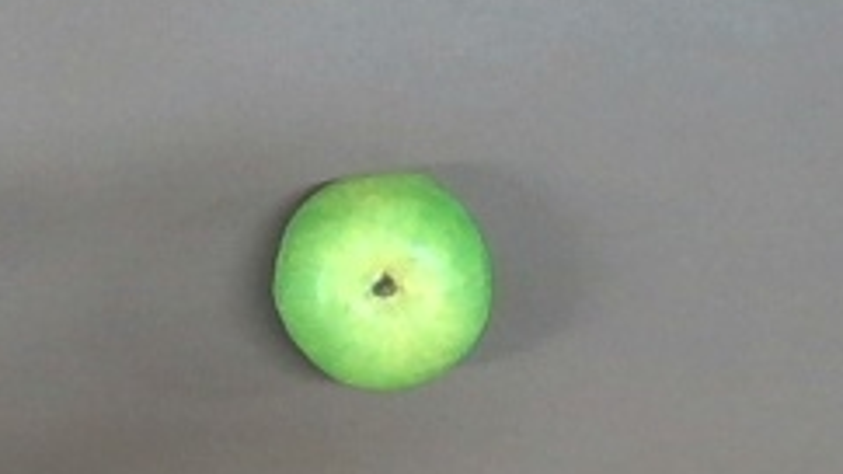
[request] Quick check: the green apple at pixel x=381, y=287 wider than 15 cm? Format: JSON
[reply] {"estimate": false}
